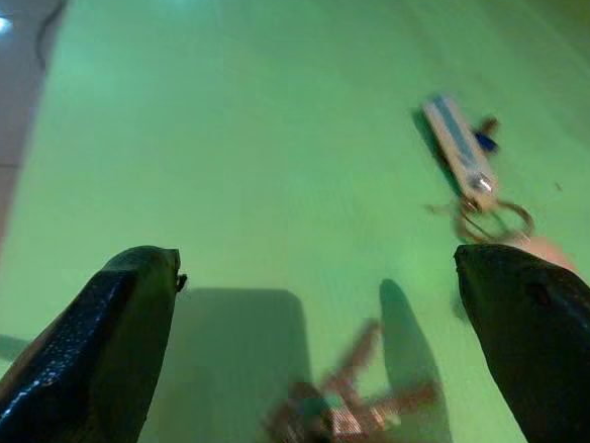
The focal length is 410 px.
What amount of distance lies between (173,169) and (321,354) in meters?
0.086

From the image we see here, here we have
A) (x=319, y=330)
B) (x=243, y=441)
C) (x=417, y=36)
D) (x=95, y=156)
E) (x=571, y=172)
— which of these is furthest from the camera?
(x=417, y=36)

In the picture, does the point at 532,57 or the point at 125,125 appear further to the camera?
the point at 532,57

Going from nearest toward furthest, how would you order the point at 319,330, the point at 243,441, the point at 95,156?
the point at 243,441 → the point at 319,330 → the point at 95,156

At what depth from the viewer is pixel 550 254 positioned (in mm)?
131

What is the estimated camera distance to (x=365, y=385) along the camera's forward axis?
11.6 cm

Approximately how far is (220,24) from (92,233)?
141mm

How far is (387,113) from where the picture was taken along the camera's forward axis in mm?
195

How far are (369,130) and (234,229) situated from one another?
0.082 m

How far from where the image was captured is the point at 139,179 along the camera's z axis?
0.486ft

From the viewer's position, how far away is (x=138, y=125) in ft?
0.539

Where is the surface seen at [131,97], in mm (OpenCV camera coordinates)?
(-70, -53, 174)

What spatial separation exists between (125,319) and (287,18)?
0.213 meters

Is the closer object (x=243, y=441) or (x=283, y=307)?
(x=243, y=441)

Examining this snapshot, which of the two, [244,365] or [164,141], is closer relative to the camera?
[244,365]

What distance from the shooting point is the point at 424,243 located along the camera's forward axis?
15.2cm

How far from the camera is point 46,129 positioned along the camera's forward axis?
0.156 meters

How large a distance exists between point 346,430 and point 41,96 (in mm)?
170

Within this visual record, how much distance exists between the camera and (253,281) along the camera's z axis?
5.16 inches

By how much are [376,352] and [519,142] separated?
139 millimetres

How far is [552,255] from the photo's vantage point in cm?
13.1

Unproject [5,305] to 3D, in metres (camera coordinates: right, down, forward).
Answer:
(-0.082, 0.024, 0.115)

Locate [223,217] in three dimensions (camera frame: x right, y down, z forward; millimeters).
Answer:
(-25, -1, 144)
